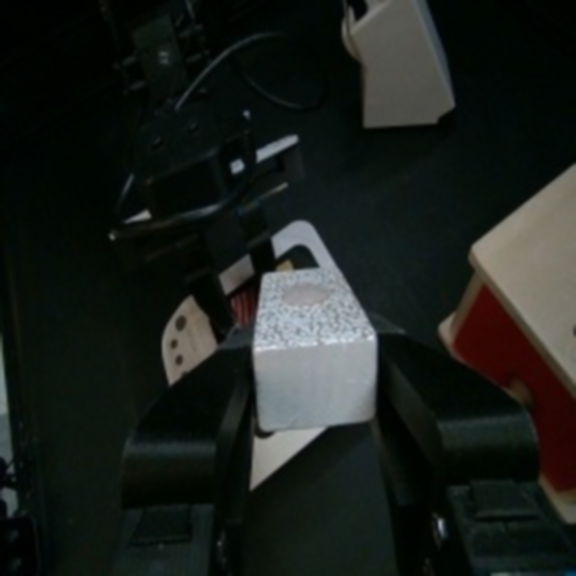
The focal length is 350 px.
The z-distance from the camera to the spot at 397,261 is 14.2 inches.
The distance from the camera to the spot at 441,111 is 15.7 inches.
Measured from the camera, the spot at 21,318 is 16.1 inches away.
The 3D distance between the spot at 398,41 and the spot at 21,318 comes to 18.8 inches.
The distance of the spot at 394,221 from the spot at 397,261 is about 1.5 inches.
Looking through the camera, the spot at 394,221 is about 14.8 inches away.
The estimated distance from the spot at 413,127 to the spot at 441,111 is 1.3 inches.
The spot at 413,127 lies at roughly 16.4 inches from the camera.
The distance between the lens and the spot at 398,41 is 13.8 inches.
